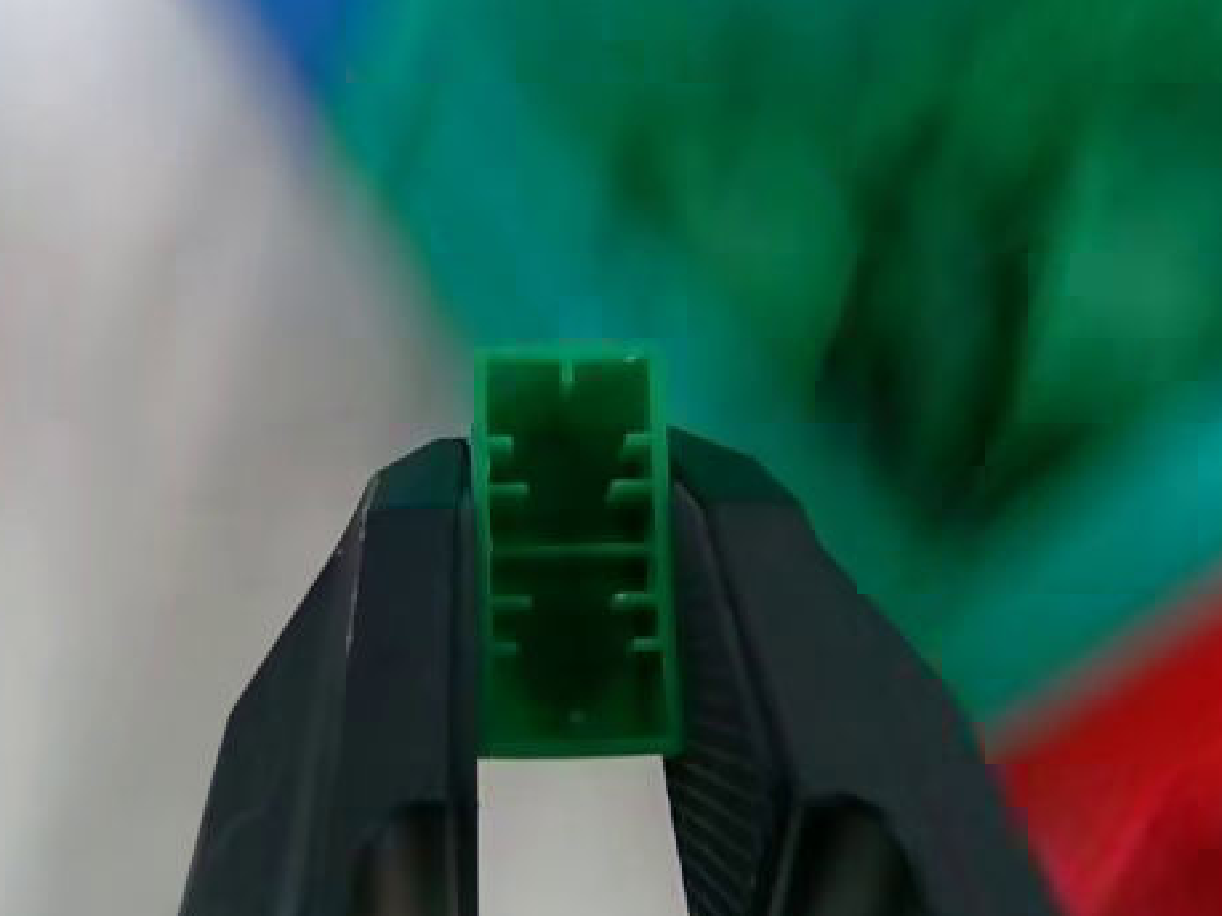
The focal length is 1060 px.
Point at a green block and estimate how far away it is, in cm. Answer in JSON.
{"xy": [573, 555], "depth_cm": 8.6}
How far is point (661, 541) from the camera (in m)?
0.085
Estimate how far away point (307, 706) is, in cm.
6.3
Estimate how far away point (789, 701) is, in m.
0.061
